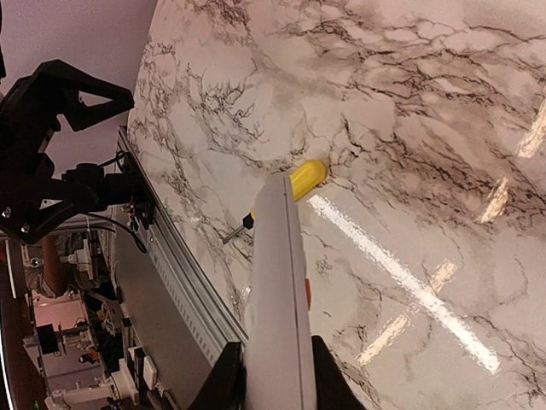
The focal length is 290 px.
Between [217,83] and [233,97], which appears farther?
[217,83]

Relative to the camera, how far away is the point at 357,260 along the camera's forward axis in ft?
0.66

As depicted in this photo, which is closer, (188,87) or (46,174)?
(46,174)

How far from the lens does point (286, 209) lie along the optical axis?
0.404 ft

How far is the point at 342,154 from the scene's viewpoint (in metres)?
0.20

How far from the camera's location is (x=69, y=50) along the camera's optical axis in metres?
0.47

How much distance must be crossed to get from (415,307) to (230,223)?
0.21 m

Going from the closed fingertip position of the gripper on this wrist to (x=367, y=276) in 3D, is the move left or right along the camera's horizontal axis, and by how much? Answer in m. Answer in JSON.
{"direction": "right", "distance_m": 0.069}

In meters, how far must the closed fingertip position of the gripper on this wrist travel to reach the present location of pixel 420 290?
0.12

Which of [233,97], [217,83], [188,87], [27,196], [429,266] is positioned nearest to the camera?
[27,196]

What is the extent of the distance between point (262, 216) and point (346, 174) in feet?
0.33

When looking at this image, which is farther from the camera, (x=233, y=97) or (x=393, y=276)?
(x=233, y=97)

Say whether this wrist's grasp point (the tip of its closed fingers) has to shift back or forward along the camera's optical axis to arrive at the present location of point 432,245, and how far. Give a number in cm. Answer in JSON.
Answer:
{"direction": "forward", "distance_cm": 6.5}

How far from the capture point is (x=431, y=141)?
154 millimetres

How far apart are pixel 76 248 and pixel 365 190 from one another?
1.47 meters

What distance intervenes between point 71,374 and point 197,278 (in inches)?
139.78

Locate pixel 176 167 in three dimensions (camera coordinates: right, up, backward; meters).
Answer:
(-0.131, 0.051, -0.414)

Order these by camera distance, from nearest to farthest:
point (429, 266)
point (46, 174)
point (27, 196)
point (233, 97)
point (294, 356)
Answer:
1. point (294, 356)
2. point (27, 196)
3. point (429, 266)
4. point (46, 174)
5. point (233, 97)

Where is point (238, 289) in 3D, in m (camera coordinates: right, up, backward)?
(-0.031, -0.097, -0.316)

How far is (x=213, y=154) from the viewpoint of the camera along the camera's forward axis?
33.3cm

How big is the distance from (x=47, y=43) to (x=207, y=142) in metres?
0.47

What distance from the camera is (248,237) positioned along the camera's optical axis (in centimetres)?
29.4

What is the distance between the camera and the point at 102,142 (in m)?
0.66

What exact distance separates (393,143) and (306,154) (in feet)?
0.25

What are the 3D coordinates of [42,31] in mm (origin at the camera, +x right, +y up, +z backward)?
(-461, 353, -411)

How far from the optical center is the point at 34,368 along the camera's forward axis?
2.43 m

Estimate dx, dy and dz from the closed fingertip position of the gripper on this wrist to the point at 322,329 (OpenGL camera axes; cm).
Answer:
(4.6, -5.5, -13.6)
